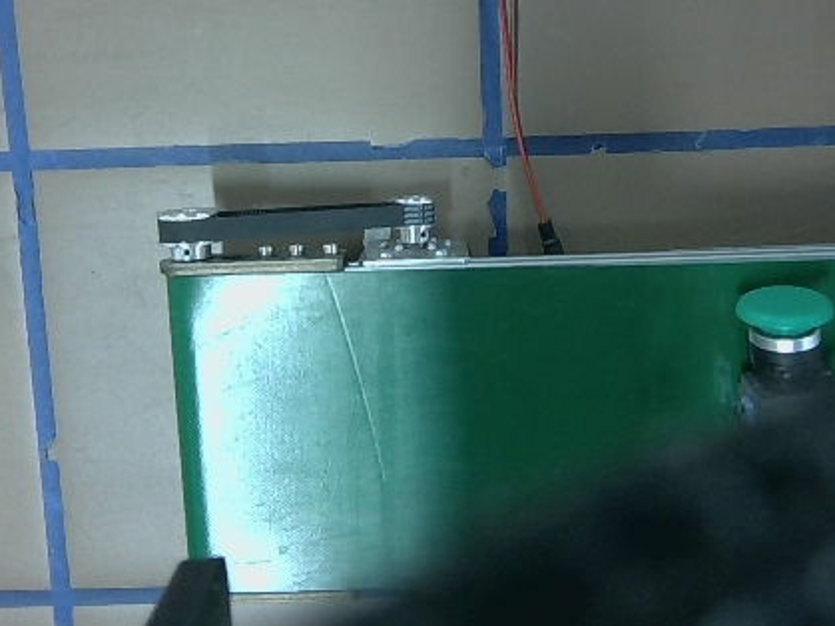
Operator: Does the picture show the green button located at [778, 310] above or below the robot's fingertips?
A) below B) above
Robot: B)
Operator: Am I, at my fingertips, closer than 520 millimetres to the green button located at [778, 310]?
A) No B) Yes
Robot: B)
